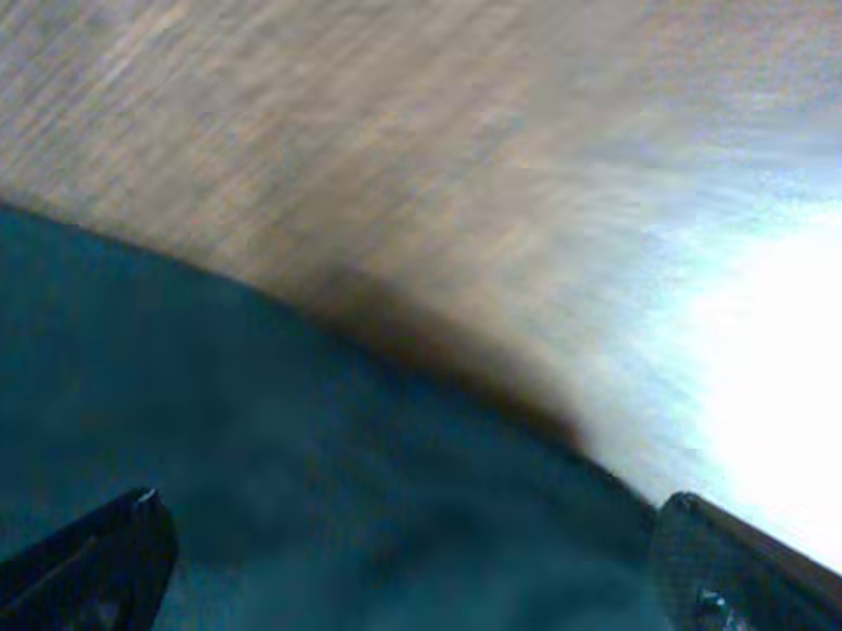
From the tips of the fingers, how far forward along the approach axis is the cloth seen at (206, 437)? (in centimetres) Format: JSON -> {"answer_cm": 2.2}
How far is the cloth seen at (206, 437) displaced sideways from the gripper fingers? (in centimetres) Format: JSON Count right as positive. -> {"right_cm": -4.1}
